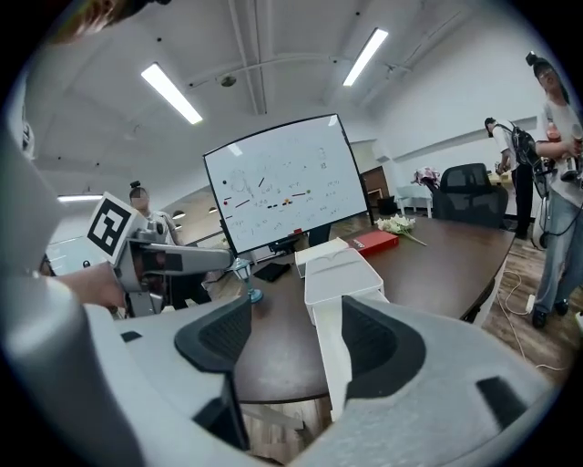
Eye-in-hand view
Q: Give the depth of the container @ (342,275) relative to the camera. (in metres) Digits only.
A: 0.4
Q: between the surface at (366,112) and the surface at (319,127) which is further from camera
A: surface at (366,112)
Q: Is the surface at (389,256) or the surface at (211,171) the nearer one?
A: surface at (389,256)
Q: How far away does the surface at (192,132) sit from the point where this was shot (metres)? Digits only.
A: 2.6
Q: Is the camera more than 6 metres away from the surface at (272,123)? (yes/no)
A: no
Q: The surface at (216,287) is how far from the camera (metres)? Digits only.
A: 2.6
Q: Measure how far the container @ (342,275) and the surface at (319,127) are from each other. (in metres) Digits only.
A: 1.1
